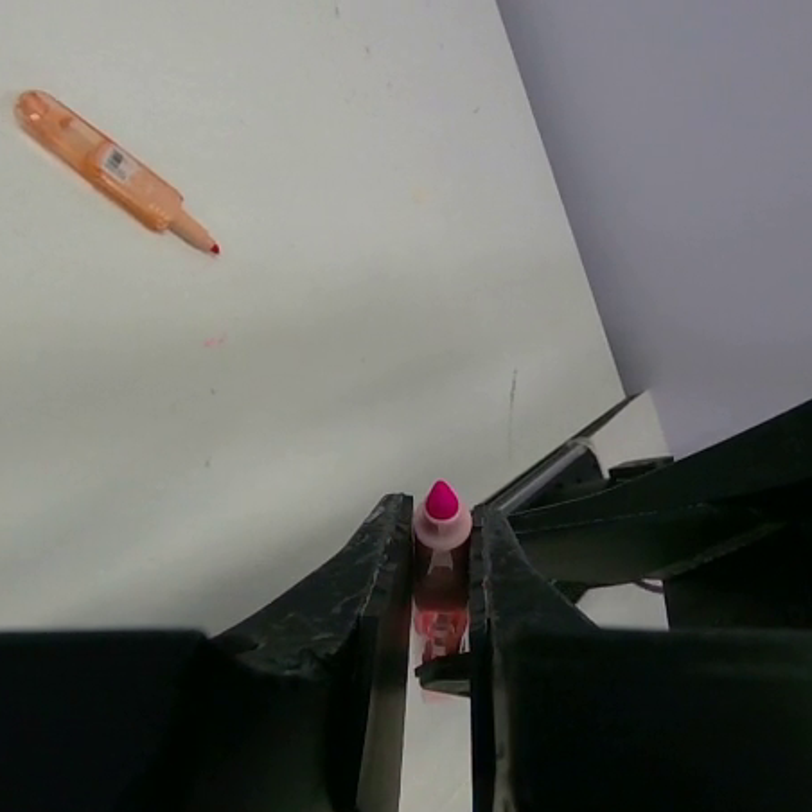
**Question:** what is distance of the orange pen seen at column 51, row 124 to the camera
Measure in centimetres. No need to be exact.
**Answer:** Somewhere near 34 cm.

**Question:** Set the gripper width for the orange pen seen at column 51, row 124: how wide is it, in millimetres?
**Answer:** About 24 mm, judging by the image.

